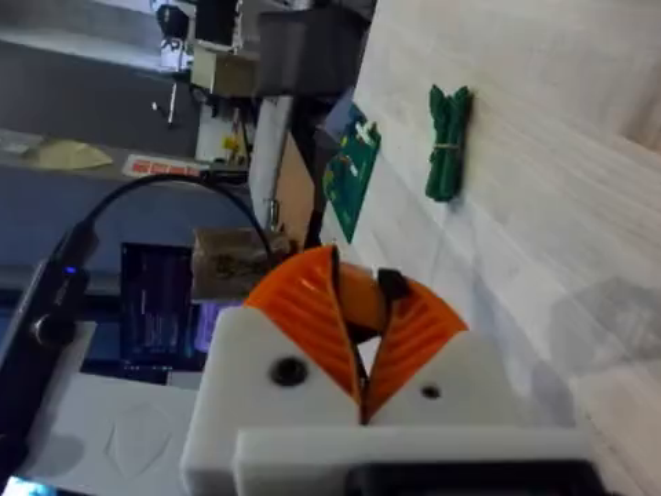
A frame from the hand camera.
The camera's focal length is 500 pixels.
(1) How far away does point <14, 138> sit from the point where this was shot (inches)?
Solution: 118.3 in.
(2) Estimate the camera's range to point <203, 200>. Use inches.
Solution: 125.4 in.
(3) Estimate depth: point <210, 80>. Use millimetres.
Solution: 2322 mm.
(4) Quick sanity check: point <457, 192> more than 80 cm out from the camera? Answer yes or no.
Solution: No.
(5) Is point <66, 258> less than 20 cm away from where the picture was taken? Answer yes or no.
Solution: No.
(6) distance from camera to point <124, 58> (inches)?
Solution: 228.3 in.
